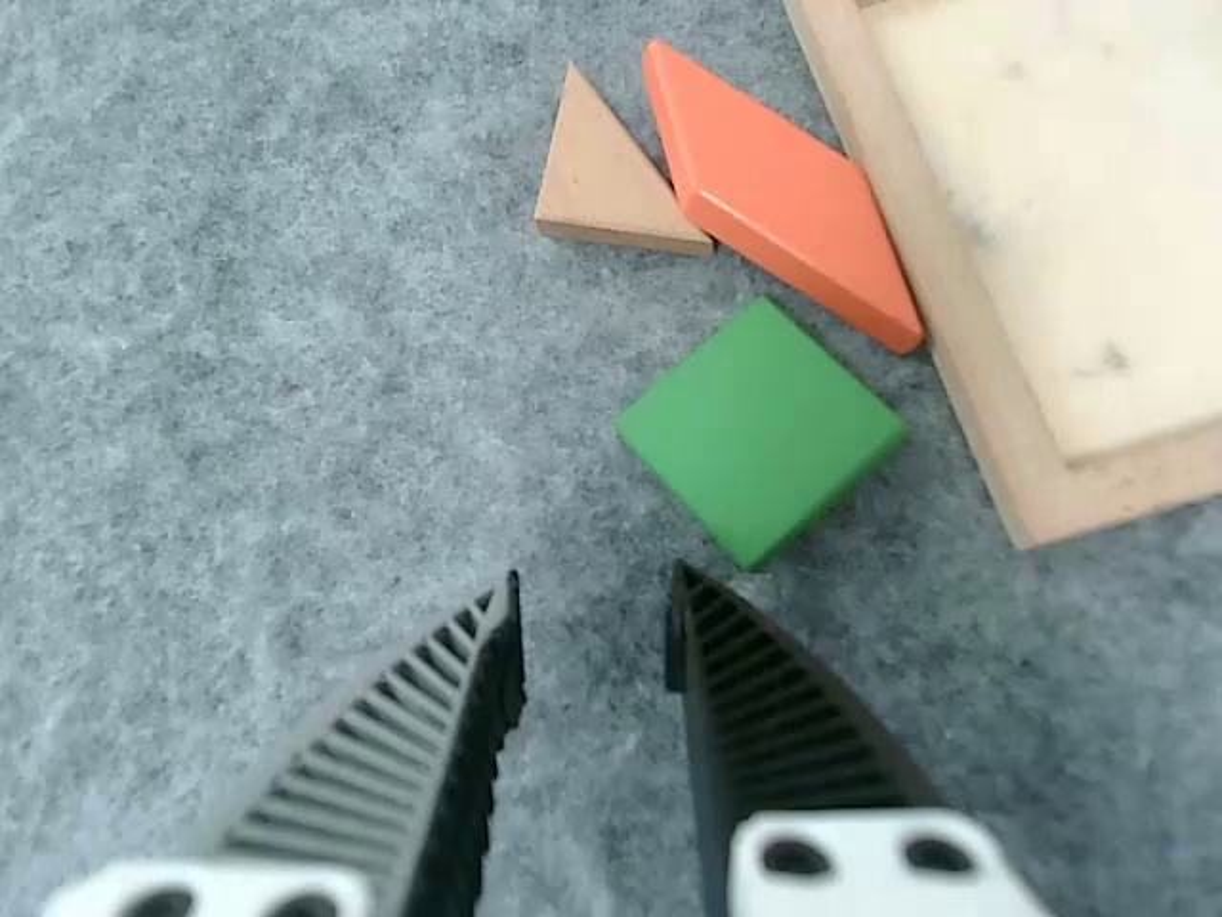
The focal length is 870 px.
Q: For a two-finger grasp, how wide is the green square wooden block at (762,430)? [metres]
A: 0.033
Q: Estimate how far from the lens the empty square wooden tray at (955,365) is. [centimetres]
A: 14.0
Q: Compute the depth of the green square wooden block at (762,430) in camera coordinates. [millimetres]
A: 136
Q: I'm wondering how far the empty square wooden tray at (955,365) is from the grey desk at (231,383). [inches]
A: 5.1
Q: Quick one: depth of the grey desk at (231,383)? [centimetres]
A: 16.6
